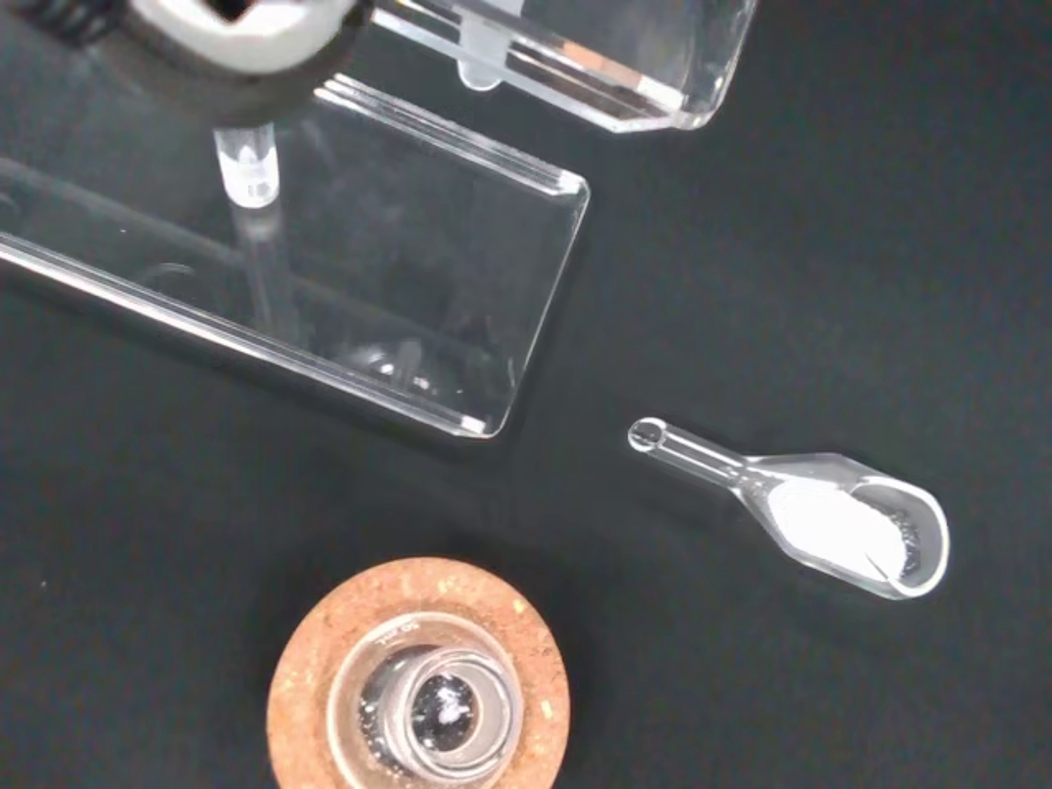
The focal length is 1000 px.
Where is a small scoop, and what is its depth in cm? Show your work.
Pixel: (845, 518)
Edge pixels: (632, 429), (945, 561)
Apparent size = sqrt((945 - 632)**2 + (561 - 429)**2) = 340 px
Physical size ~ 10.6 cm
Depth = focal length * physical size / apparent size = 1000 * 10.6 / 340 = 31.2 cm
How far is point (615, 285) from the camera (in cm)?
33.2
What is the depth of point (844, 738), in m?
0.308
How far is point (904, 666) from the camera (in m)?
0.317
